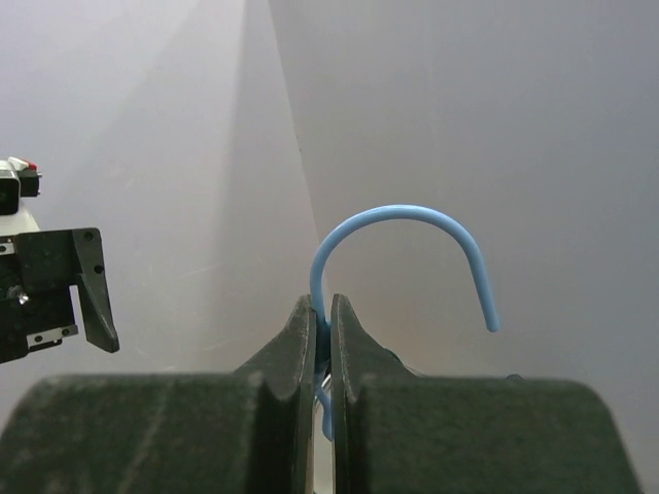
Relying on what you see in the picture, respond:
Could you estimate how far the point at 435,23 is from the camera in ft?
2.039

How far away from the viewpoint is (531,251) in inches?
25.41

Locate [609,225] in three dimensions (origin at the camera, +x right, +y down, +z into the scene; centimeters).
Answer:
(38.1, -3.5, 54.6)

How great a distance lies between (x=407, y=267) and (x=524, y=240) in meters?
0.275

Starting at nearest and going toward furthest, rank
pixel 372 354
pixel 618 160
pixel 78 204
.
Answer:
1. pixel 372 354
2. pixel 618 160
3. pixel 78 204

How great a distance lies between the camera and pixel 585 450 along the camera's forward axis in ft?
0.100

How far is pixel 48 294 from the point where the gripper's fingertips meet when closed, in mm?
311

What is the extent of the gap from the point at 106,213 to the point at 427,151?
606 mm

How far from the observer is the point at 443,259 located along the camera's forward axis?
2.590 ft

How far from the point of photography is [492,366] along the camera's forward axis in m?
0.796

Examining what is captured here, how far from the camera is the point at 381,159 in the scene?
2.662 feet

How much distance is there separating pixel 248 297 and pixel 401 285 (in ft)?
1.198

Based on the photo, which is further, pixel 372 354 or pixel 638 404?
pixel 638 404

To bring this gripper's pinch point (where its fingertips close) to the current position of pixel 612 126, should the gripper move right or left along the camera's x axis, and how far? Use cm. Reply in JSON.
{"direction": "right", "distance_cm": 35.6}

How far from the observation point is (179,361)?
35.53 inches

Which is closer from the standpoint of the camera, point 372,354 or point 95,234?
point 372,354

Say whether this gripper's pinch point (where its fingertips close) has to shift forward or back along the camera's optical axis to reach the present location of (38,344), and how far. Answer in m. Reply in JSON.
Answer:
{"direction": "forward", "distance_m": 0.187}

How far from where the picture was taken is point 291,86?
3.063ft

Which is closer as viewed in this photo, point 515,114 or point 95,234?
point 95,234

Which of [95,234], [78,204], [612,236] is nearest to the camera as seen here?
[95,234]

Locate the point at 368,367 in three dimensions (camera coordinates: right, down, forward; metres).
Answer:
(0.008, 0.023, 0.081)

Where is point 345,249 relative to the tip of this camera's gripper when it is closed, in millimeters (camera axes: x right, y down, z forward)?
(40, -24, 865)

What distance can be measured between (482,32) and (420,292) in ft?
1.644

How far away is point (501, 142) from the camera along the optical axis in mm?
615

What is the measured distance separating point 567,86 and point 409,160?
0.958 ft

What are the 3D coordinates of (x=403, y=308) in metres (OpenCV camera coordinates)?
(0.169, 0.131, 0.934)

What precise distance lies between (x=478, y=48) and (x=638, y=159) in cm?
26.4
